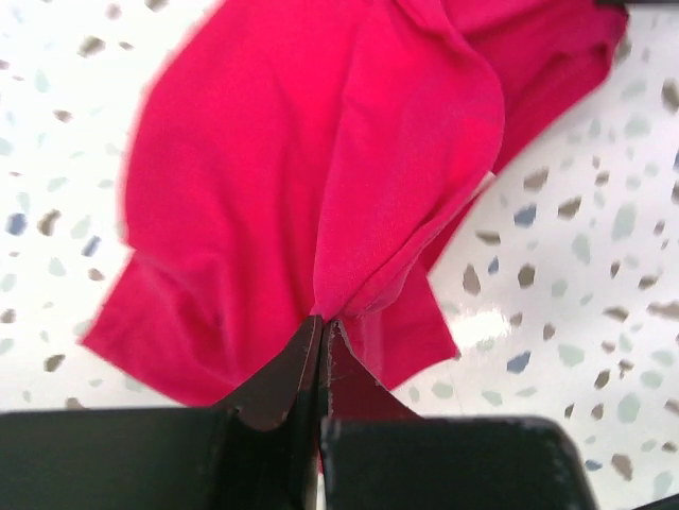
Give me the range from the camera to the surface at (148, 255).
Roughly 26.8 centimeters
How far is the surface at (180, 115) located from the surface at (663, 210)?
Roughly 34.3 centimeters
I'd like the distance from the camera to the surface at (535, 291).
Roughly 28.9 centimeters
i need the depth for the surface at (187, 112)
Roughly 27.4 centimeters
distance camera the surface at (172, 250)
Roughly 26.8 centimeters
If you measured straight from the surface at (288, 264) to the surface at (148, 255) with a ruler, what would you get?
Roughly 9.1 centimeters
